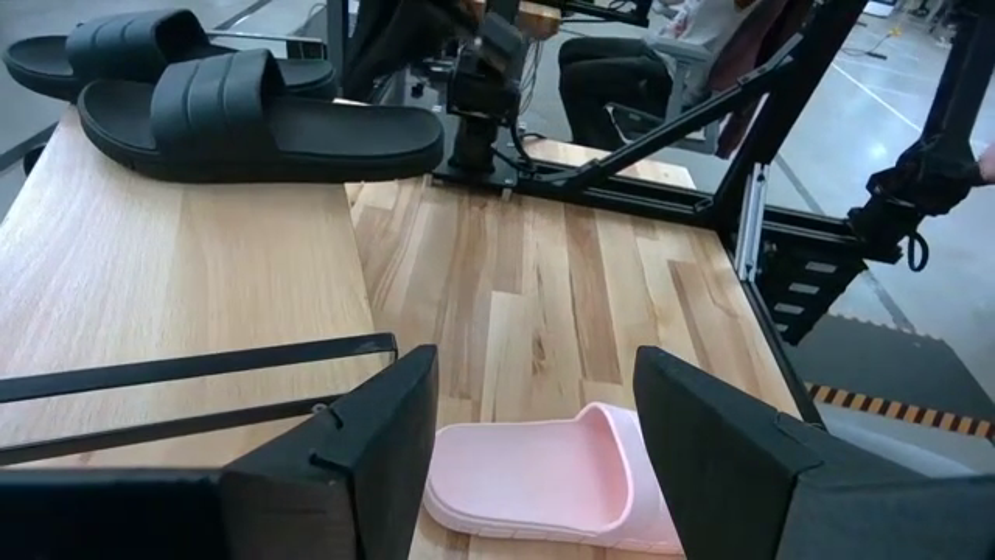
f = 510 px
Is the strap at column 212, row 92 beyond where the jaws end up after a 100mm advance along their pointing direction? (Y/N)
Y
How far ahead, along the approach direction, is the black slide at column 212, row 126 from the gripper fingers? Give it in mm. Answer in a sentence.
In the pointing direction, the distance still to close between the jaws and the black slide at column 212, row 126 is 235mm.
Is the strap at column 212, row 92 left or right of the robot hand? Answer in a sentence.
For alignment with the strap at column 212, row 92, the direction of travel is left.
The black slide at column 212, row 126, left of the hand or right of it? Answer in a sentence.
To grasp the black slide at column 212, row 126, the jaws have to slide left.
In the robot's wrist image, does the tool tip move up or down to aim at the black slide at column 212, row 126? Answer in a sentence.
Seen from the hand camera, aiming at the black slide at column 212, row 126 calls for a shift up.
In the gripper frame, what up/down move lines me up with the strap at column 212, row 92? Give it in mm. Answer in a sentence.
The up/down offset of the strap at column 212, row 92 from the tool axis, in gripper coordinates, is 62mm up.
